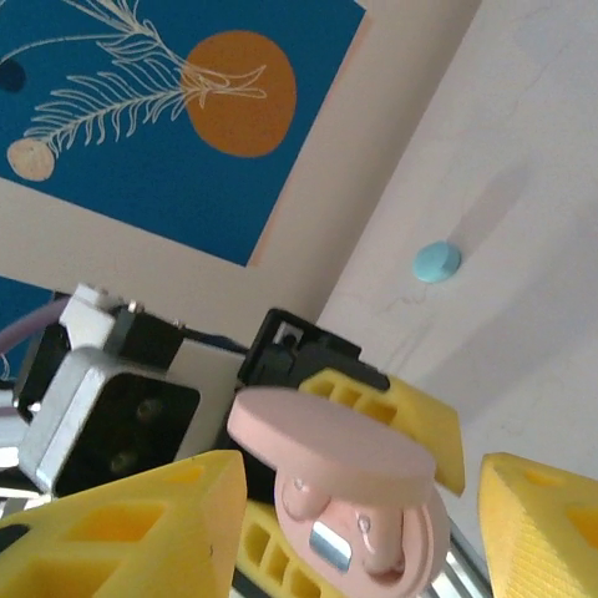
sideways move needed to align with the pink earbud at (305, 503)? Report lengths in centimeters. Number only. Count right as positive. -1.6
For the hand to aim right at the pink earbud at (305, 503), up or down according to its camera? down
